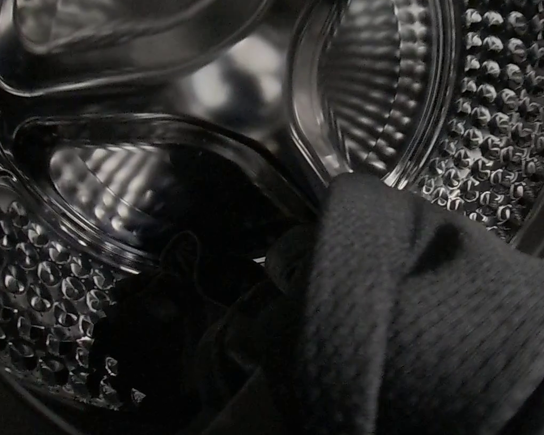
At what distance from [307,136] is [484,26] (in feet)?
0.735

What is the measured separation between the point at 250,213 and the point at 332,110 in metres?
0.148

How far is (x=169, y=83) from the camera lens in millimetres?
212

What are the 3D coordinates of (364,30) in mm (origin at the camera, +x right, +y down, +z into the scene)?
(83, -183, 218)

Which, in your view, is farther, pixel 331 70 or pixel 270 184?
pixel 270 184

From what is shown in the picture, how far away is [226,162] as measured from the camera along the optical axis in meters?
0.273

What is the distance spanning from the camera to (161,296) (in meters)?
0.252

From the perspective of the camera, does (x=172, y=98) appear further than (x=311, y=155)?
No

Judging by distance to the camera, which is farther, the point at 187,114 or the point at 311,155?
the point at 311,155

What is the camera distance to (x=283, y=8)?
0.181 meters

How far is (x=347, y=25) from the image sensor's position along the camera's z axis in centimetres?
20.7

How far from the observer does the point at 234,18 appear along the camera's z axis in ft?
0.597

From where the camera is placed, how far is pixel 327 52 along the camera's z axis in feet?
0.702

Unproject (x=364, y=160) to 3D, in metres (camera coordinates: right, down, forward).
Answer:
(0.113, -0.069, 0.325)

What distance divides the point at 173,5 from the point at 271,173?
0.585 feet

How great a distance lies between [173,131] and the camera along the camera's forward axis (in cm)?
24.5

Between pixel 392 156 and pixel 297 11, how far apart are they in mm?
218

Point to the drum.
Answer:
[488, 53]
